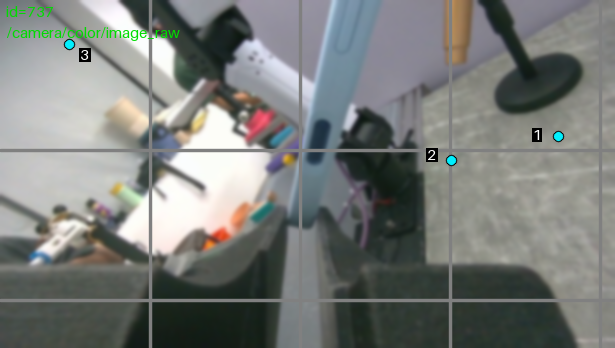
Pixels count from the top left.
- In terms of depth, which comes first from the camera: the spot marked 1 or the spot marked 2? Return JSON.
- {"estimate": "spot marked 1"}
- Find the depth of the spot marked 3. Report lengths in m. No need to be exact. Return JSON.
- {"estimate_m": 2.7}
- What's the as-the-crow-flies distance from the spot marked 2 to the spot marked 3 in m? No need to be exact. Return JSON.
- {"estimate_m": 3.4}
